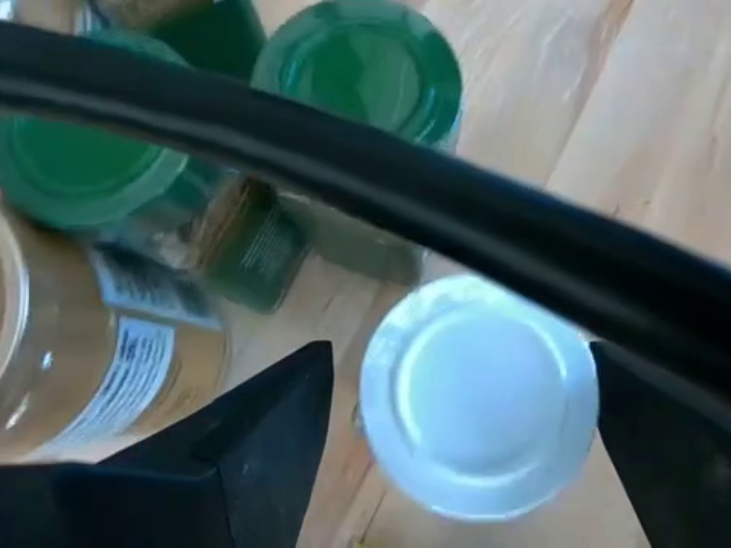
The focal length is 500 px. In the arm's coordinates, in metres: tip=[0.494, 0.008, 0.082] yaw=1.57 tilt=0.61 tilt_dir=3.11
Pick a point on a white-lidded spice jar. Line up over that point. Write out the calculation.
White-lidded spice jar: at (479, 393)
Spot straight below the gripper: (464, 361)
Gap right in the image: about 0.000 m
Gap up in the image: about -0.007 m
Image right, in the arm's axes = (cos(yaw), sin(yaw)) = (cos(1.57), sin(1.57)) = (0.001, 1.000)
Image up, in the arm's axes = (-sin(yaw), cos(yaw)) = (-1.000, 0.001)
Move = gap right * image right + gap up * image up = 0.000 * (0.001, 1.000) + (-0.007) * (-1.000, 0.001) = (0.007, 0.000) m
New position = tip + move = (0.494, 0.008) + (0.007, 0.000) = (0.501, 0.008) m
Distance to move = sqrt(0.007^2 + 0.000^2) = 0.007 m
Lined up already (within 0.02 m)? 0.007 < 0.02, so yes
